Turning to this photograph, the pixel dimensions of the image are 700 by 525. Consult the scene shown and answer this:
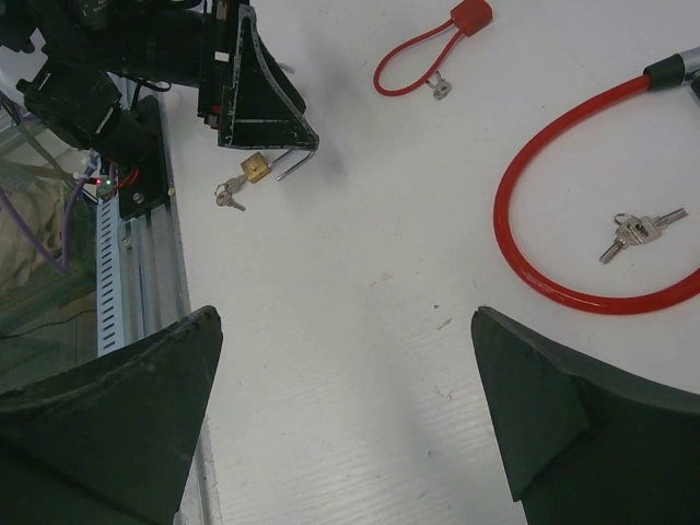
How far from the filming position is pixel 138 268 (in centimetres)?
49.5

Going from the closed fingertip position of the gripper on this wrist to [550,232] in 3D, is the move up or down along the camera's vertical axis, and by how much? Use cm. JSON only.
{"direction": "up", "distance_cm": 4.4}

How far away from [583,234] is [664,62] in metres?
0.157

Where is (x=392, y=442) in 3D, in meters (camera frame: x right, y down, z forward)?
(0.031, 0.136, 0.325)

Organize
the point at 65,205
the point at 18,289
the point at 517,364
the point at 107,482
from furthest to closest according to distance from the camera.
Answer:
the point at 65,205, the point at 18,289, the point at 517,364, the point at 107,482

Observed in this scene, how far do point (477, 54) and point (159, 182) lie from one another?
397 millimetres

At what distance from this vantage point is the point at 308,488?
33.3 cm

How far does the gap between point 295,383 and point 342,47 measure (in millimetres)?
394

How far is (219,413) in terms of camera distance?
385mm

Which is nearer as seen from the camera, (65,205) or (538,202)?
(538,202)

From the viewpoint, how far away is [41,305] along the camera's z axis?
2.715ft

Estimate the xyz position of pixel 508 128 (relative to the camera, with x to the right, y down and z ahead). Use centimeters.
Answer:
(14.5, -12.7, 39.2)

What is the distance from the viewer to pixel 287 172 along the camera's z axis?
46.4 cm

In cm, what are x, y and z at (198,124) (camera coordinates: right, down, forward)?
(-20.0, -18.5, 55.3)

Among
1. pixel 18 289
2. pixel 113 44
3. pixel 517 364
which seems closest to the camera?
pixel 517 364

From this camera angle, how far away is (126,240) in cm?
52.0

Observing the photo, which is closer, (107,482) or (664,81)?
(107,482)

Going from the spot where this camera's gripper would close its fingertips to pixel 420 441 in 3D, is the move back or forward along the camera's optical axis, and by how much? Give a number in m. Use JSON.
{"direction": "forward", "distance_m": 0.169}

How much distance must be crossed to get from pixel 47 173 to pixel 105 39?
71.6cm

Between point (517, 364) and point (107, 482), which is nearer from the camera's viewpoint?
point (107, 482)

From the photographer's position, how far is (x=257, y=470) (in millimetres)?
353

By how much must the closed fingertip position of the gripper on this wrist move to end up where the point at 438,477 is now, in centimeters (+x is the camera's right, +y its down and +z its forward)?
(6.4, 13.5, 15.6)

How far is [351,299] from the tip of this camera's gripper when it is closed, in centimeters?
23.3

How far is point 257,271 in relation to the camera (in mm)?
430

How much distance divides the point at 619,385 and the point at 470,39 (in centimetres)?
45.7

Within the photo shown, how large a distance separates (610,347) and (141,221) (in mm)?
510

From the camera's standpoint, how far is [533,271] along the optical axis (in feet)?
1.070
